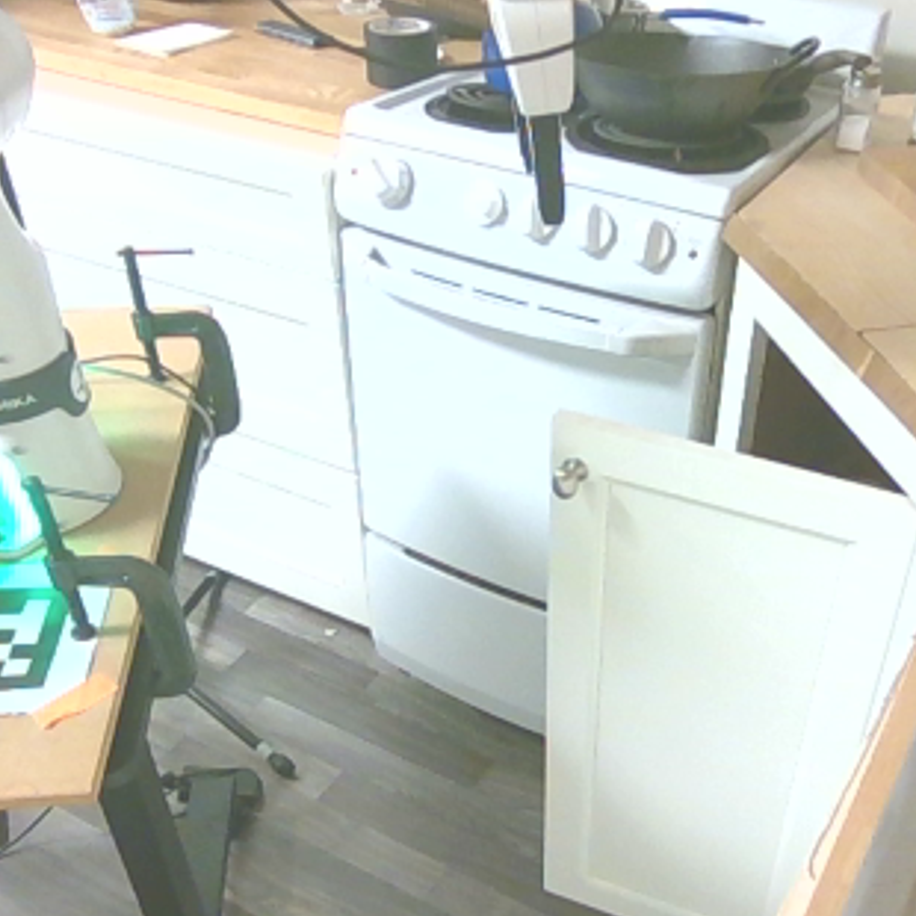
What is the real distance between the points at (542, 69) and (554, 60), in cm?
0.9
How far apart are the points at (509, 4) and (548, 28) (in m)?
0.03
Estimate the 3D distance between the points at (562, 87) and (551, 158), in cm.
7.9
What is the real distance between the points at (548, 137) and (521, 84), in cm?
7.0
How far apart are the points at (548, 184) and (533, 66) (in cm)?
11.2
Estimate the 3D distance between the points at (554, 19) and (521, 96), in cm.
5.2
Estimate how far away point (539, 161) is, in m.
0.84
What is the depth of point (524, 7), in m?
0.74
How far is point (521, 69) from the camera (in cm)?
75.8
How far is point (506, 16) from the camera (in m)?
0.74
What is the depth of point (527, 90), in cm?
76.6
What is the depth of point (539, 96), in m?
0.77
